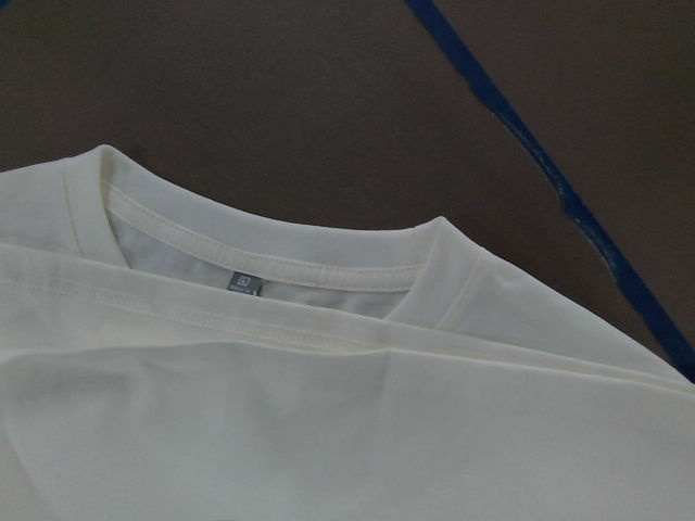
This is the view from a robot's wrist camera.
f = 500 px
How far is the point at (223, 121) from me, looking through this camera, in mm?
It's about 245 mm away.
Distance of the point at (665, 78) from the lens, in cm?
Roughly 22.0 cm.
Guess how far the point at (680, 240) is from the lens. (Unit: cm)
22.0 cm, roughly.
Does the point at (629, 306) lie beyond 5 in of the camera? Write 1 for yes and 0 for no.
1
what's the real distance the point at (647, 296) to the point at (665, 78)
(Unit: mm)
~97 mm
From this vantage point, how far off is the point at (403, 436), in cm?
23.2 cm.
